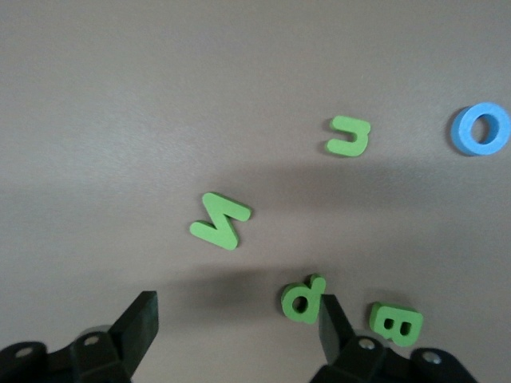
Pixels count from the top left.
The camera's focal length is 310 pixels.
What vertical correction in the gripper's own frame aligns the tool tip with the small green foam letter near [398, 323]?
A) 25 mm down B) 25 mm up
A) 25 mm down
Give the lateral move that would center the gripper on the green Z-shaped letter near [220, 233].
13 mm left
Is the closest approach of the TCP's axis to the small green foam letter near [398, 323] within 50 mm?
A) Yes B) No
B) No
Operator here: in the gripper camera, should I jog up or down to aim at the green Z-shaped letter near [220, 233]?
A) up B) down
A) up
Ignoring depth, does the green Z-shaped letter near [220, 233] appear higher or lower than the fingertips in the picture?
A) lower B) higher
B) higher
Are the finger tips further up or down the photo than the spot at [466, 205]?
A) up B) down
B) down
